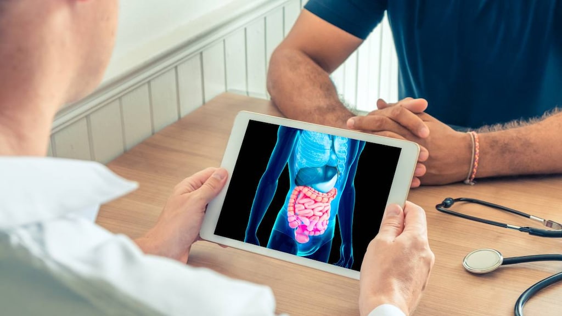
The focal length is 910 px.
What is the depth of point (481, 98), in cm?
137.4
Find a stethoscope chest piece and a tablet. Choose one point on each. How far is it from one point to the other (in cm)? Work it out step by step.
Stethoscope chest piece: at (483, 261), depth ≈ 96.3 cm
Tablet: at (307, 190), depth ≈ 97.6 cm
Gap in the image plane ≈ 20.1 cm
Depth gap = 97.6 - 96.3 = 1.3 cm
Distance = √(gap in the image plane² + depth gap²) = √(20.1² + 1.3²) = 20.1 cm
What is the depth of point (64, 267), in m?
0.61
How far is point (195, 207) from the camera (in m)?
0.97
